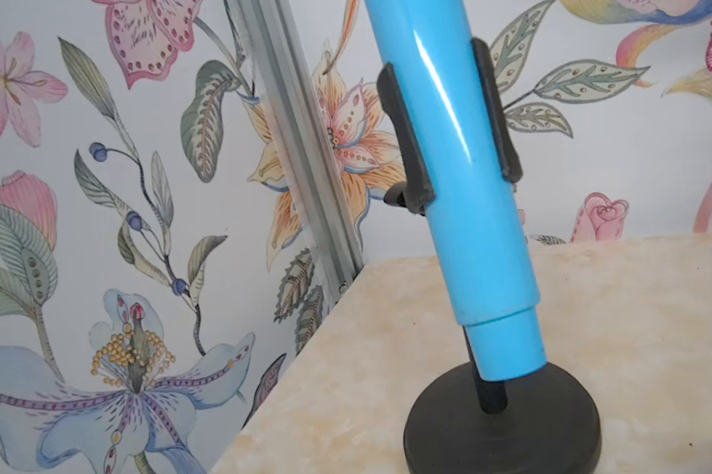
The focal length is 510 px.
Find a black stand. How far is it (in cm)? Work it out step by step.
Pixel: (501, 469)
Opposite edges: (403, 443), (601, 443)
Apparent span = 601 - 403 = 198 px
Physical span ≈ 10.4 cm
Depth = focal length · physical span / apparent span = 510 · 10.4 / 198 = 26.8 cm
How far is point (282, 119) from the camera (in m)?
0.512
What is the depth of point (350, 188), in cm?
56.5
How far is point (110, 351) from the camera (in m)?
0.345
